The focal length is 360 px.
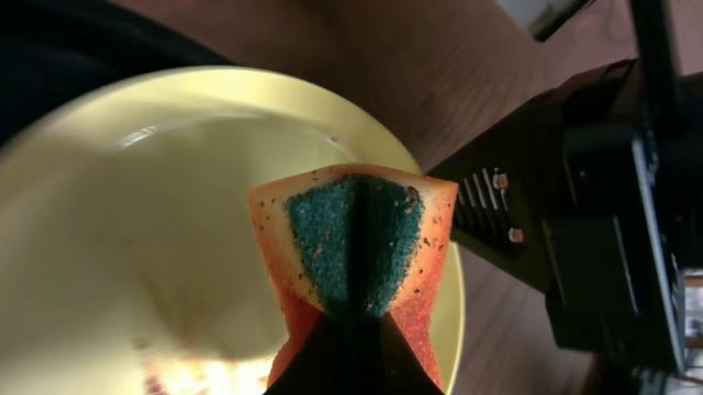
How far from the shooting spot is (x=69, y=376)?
11.8 cm

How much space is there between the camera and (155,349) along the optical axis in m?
0.133

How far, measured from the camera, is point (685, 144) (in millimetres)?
86

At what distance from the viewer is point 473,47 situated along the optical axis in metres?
0.291

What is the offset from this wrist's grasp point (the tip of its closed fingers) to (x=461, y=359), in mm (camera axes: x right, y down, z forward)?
(67, 66, 125)

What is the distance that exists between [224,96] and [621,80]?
14.0 cm

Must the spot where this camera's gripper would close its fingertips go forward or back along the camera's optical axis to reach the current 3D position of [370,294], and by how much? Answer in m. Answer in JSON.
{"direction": "back", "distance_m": 0.019}

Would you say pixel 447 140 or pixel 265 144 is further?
pixel 447 140

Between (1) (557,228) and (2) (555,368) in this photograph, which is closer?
(1) (557,228)

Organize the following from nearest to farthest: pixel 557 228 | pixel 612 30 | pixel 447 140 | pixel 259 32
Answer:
pixel 557 228 → pixel 259 32 → pixel 447 140 → pixel 612 30

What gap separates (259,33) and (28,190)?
0.123 m

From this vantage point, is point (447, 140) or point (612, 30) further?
point (612, 30)

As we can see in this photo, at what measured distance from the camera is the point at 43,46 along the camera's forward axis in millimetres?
132

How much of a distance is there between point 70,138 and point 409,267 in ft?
0.412

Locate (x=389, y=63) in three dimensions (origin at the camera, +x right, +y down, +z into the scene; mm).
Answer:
(23, -89, 233)

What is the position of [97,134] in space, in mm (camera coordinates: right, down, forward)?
(-95, -24, 130)

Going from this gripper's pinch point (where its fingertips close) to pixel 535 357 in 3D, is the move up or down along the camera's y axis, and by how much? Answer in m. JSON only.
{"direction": "down", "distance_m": 0.083}

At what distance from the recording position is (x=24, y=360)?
114 millimetres

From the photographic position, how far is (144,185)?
14.1cm

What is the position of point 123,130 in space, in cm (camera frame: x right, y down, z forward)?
(-8.9, -2.7, 13.7)

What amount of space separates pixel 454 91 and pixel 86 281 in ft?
0.804

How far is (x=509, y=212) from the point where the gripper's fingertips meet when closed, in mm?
69

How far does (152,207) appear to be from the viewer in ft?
0.464

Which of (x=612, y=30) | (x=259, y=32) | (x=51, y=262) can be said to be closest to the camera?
(x=51, y=262)

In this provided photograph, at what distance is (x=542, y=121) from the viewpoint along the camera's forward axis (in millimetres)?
103

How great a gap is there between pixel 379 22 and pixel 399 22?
0.019 m

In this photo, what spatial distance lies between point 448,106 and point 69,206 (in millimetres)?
226
